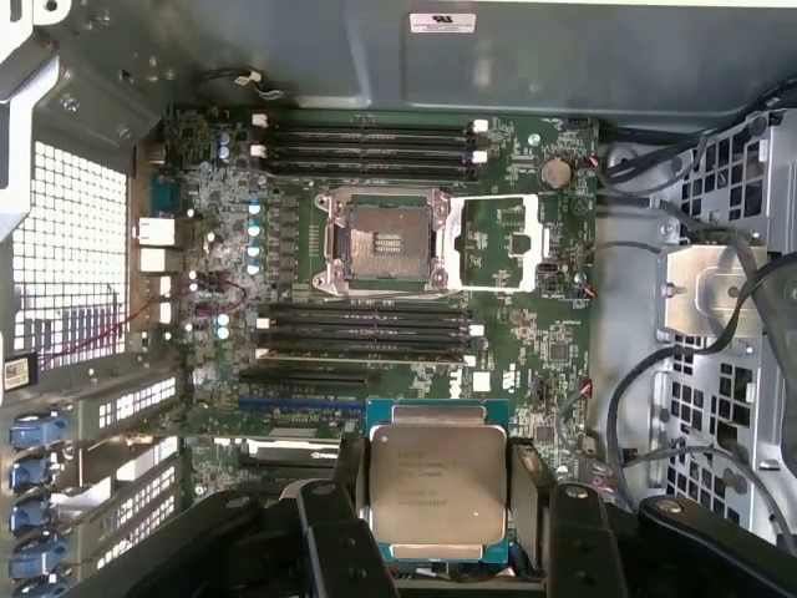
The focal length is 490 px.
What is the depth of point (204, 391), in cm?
35.0
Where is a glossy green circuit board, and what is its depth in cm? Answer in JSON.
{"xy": [258, 231], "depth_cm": 33.5}
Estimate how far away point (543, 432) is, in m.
0.35
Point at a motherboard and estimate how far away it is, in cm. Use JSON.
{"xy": [371, 254], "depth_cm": 34.2}
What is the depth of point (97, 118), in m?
0.25
